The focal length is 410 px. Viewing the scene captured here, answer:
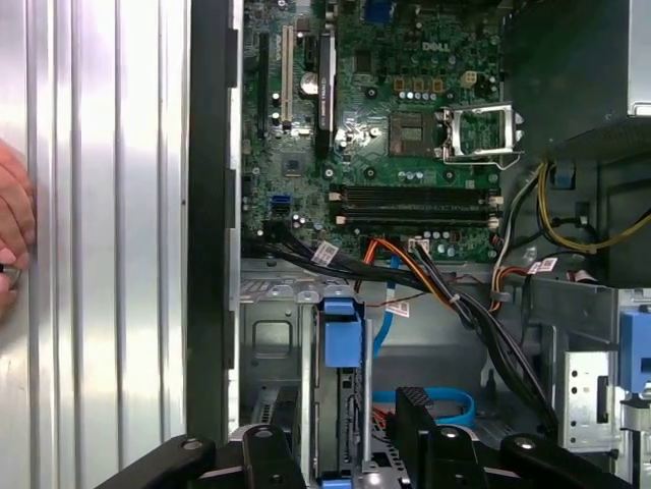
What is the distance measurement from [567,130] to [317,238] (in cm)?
21.6

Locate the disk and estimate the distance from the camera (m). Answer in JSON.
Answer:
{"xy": [341, 341], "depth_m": 0.233}

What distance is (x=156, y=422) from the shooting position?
0.381 m

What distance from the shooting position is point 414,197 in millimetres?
372

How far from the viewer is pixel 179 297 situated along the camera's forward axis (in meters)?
0.382

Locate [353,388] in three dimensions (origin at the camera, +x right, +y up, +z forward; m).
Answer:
(0.018, -0.083, 0.239)

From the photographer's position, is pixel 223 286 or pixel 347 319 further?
pixel 347 319

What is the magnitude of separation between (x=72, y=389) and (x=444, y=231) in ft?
1.242

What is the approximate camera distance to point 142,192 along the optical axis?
14.97 inches

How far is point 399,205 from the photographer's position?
371 mm

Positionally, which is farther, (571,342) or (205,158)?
(571,342)

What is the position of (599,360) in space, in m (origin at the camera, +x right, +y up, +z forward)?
(0.165, -0.066, 0.238)

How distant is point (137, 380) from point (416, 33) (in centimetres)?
42.0

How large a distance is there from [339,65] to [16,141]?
1.016 ft

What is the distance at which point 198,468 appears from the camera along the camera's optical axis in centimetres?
9.7

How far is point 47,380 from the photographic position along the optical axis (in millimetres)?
375

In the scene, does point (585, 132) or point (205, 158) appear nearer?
point (205, 158)

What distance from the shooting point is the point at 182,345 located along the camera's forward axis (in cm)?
38.1
